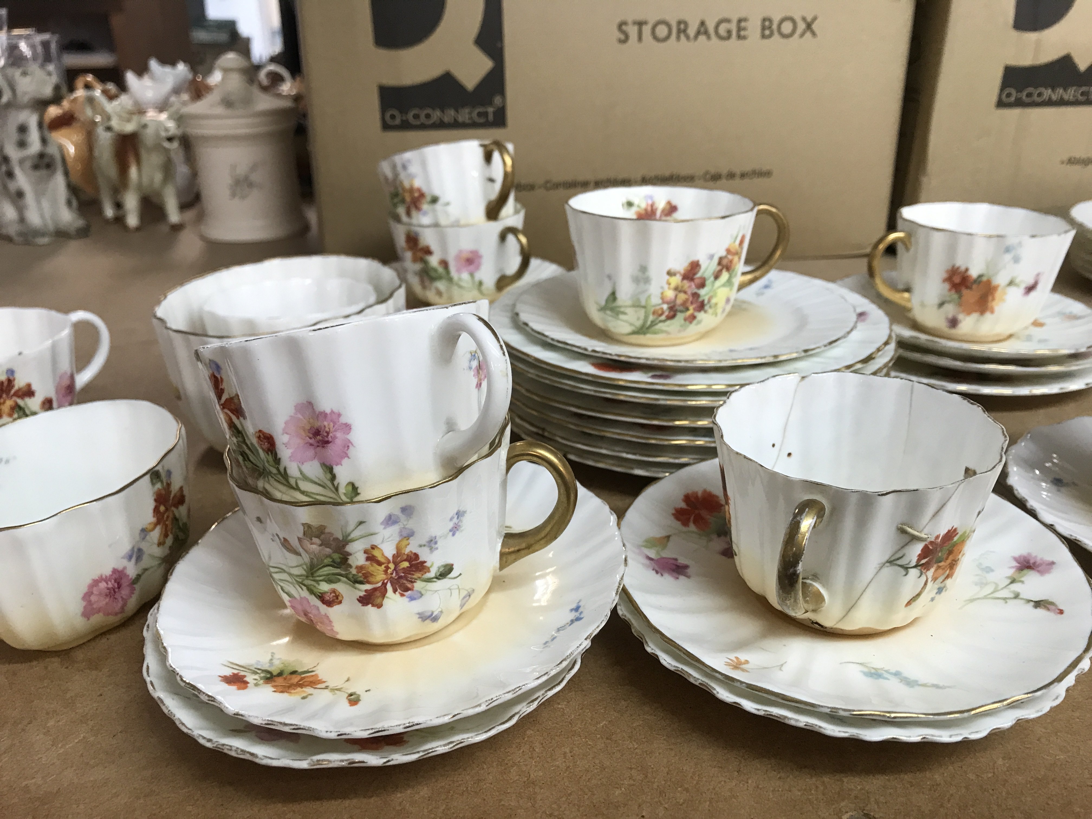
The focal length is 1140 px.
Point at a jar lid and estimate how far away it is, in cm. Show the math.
Position in the image: (237, 98)
Edge pixels: (182, 108), (295, 104)
Size in pixels = sqrt((295 - 182)^2 + (108 - 104)^2) = 113 px
True size ≈ 7.3 cm
Depth = focal length * true size / size in pixels = 1140 * 7.3 / 113 = 73.6 cm
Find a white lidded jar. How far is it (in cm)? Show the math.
Position in the image: (245, 158)
Edge pixels: (227, 51), (258, 239)
Size in pixels = sqrt((258 - 227)^2 + (239 - 51)^2) = 191 px
True size ≈ 12.6 cm
Depth = focal length * true size / size in pixels = 1140 * 12.6 / 191 = 75.2 cm
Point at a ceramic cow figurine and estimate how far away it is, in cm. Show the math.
Position in the image: (135, 158)
Edge pixels: (122, 94), (139, 227)
Size in pixels = sqrt((139 - 122)^2 + (227 - 94)^2) = 134 px
True size ≈ 9.4 cm
Depth = focal length * true size / size in pixels = 1140 * 9.4 / 134 = 80.0 cm
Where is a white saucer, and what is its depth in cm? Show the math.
Position in the image: (406, 676)
Edge pixels: (171, 663), (616, 597)
Size in pixels = sqrt((616 - 171)^2 + (663 - 597)^2) = 450 px
True size ≈ 14.5 cm
Depth = focal length * true size / size in pixels = 1140 * 14.5 / 450 = 36.7 cm
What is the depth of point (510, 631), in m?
0.371
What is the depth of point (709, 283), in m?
0.466
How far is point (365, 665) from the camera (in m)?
0.365
